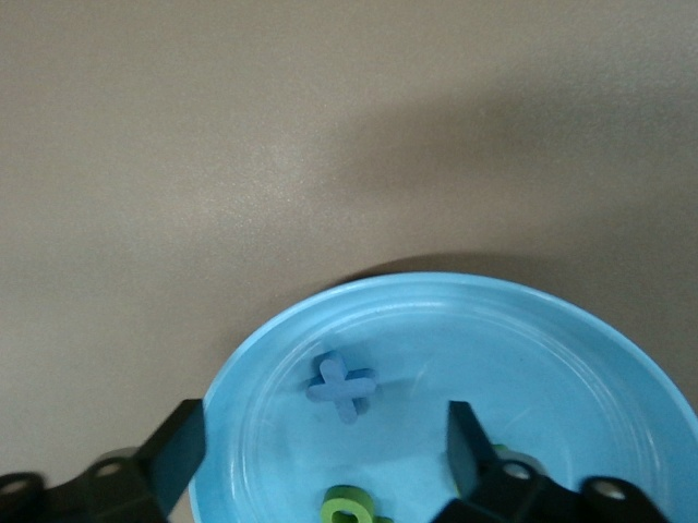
- What depth does the camera see the blue plate at pixel x=567, y=361 at? If it isn't there, say 'null'.
- about 15.8 centimetres
- Length of the straight line joining pixel x=420, y=259 and pixel x=73, y=260?
- about 15.7 centimetres
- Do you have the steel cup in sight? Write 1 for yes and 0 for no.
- 0
- Distance of pixel x=520, y=146 from the lens?
- about 15.2 centimetres
